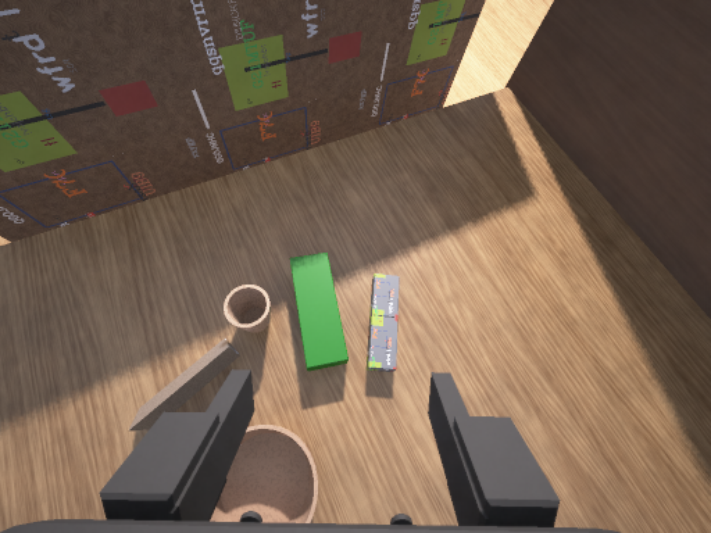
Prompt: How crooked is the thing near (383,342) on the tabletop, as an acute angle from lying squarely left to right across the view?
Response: Approximately 85 deg.

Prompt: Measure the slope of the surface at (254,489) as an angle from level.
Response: Approximately 0 deg.

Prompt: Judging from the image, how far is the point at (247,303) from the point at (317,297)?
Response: Approximately 9.9 centimeters.

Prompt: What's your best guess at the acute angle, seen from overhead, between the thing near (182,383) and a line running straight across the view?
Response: Approximately 45 deg.

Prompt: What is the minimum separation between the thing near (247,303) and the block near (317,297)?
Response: Approximately 3.6 centimeters.

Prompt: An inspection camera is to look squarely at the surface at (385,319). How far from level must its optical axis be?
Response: Approximately 90 deg.

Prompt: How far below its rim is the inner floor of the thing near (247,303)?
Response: Approximately 6.4 centimeters.

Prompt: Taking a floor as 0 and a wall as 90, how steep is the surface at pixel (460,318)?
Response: Approximately 0 deg.

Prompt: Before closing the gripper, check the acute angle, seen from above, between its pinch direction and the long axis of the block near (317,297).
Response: Approximately 77 deg.

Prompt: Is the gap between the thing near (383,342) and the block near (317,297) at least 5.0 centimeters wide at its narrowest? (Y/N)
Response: N.

